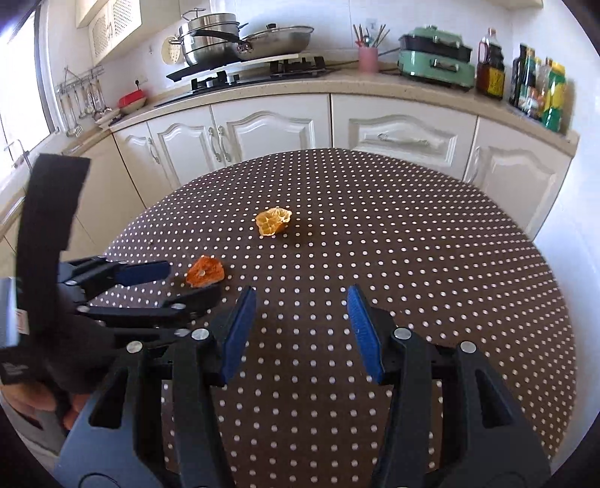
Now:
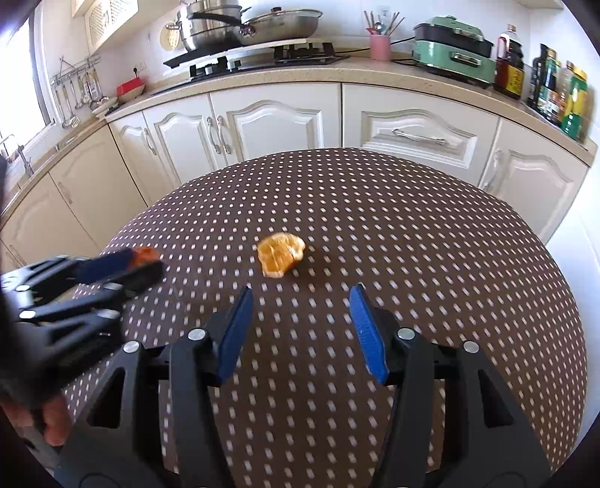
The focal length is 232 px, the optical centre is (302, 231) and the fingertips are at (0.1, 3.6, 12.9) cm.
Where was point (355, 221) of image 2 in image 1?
[348, 216]
